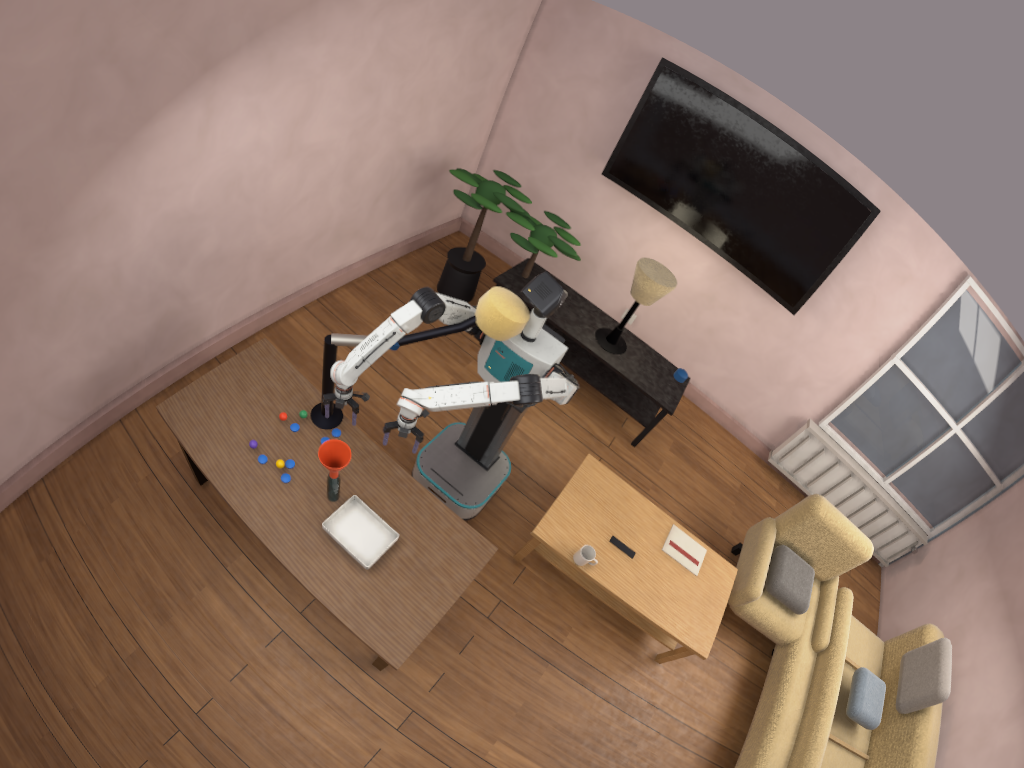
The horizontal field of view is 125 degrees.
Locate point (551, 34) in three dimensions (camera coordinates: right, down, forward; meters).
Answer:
(0.335, -2.967, 3.192)

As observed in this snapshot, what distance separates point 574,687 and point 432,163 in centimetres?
405.2

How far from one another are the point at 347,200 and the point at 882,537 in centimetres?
585.8

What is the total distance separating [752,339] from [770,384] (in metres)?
0.48

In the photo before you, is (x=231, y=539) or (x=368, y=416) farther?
(x=368, y=416)

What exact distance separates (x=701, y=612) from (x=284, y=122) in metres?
3.75

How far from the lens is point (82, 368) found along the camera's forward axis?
1.88 m

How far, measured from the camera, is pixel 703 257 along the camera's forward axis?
3.61 meters

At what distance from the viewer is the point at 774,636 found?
2590 millimetres

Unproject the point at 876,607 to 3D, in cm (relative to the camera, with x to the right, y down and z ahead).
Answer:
(381.1, 233.7, 344.6)

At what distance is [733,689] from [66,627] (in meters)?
4.20

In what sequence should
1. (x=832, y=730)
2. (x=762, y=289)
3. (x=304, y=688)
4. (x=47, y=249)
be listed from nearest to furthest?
(x=47, y=249), (x=304, y=688), (x=832, y=730), (x=762, y=289)

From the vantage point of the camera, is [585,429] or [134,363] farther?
[585,429]

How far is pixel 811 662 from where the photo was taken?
94.67 inches

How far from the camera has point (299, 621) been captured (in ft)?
6.81

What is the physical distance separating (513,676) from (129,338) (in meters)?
2.98

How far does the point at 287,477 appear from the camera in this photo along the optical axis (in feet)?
5.97

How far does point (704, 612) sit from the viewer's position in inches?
94.43

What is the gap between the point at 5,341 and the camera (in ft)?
4.30

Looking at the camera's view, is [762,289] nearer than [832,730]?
No

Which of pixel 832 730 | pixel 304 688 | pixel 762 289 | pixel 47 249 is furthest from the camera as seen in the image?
pixel 762 289

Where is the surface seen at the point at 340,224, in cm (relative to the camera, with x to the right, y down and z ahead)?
(-130.4, -121.3, 325.4)

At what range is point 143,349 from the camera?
2.27 m
